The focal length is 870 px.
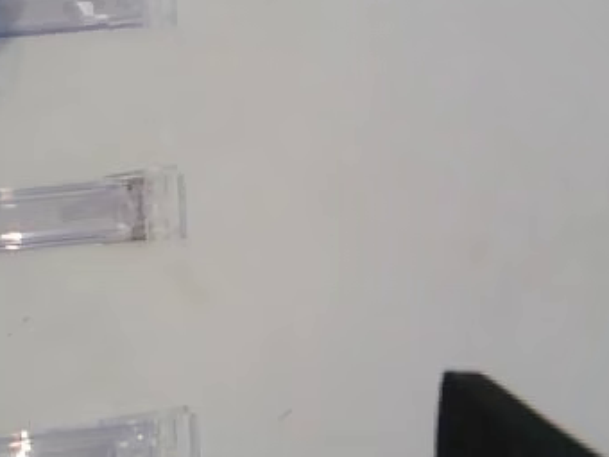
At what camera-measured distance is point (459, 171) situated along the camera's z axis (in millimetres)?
418

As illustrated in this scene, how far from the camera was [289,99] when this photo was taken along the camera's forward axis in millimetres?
446

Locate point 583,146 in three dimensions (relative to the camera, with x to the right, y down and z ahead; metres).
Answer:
(0.129, -0.038, 0.429)

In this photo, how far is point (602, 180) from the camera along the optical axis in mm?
416

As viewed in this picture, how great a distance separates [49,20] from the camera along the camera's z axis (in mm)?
481

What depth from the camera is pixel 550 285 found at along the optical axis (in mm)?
380

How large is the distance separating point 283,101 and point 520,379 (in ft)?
0.594

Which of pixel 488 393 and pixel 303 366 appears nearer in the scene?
pixel 488 393

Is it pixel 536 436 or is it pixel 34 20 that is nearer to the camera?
pixel 536 436

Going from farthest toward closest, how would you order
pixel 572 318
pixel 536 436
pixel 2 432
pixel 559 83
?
pixel 559 83 → pixel 572 318 → pixel 2 432 → pixel 536 436

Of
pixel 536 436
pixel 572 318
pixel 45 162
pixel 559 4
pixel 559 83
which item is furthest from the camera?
pixel 559 4

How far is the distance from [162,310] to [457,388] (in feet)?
0.869

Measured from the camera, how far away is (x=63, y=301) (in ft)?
1.206

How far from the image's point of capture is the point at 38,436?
0.330 m

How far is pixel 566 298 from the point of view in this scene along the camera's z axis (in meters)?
0.376

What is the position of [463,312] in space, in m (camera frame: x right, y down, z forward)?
(0.065, 0.035, 0.370)

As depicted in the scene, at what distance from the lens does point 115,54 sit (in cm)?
46.4

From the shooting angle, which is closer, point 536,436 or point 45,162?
point 536,436

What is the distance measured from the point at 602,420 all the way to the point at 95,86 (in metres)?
0.285

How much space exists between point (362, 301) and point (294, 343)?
3.5 centimetres

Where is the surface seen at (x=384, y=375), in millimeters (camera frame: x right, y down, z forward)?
(31, 58, 352)

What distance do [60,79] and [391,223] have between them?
0.191 meters

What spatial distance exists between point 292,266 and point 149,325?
6.8 cm
